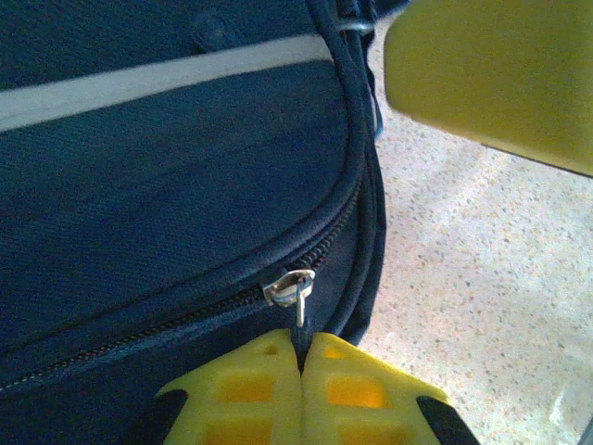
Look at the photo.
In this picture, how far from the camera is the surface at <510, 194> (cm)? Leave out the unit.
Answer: 27.7
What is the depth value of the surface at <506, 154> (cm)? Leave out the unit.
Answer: 28.1
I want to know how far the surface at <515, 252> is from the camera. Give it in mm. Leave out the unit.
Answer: 272
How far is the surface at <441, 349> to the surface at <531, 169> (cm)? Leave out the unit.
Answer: 16.6
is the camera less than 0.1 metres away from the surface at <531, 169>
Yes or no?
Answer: no
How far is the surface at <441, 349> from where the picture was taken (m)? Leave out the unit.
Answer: 0.238
